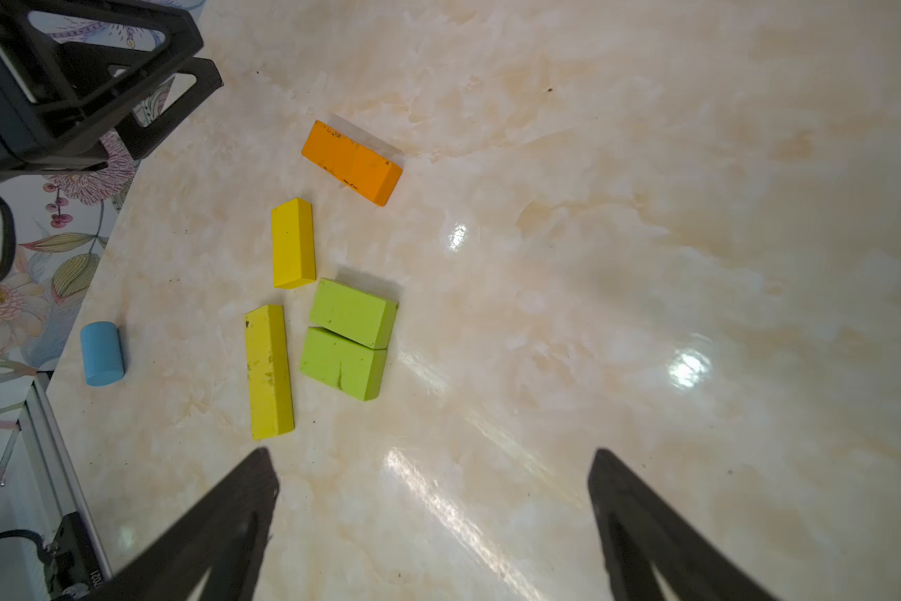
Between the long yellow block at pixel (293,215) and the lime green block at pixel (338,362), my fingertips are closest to the lime green block.
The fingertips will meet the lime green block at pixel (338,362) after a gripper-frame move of 2.6 in to the left, 2.4 in down and 4.7 in forward.
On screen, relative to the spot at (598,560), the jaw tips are higher.
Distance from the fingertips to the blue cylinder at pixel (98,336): 17.7 in.
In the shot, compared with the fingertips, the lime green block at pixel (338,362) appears higher.
